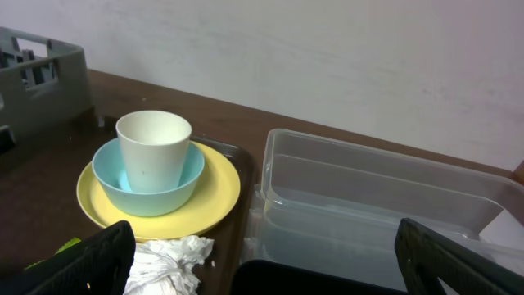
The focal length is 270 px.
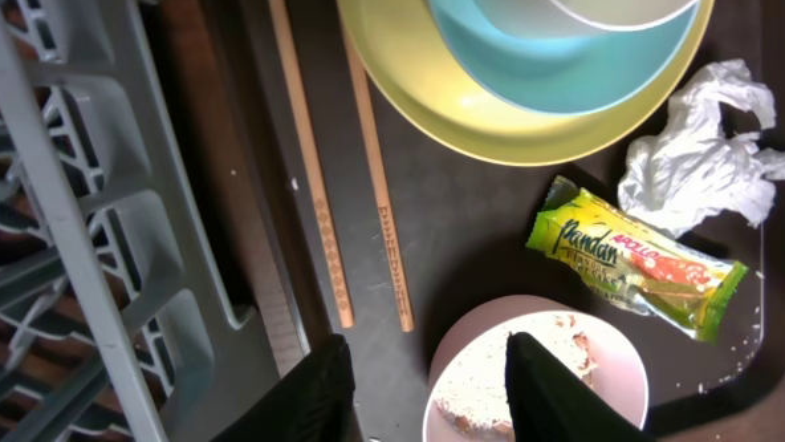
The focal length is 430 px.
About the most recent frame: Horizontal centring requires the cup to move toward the left.
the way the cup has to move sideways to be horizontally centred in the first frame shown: right.
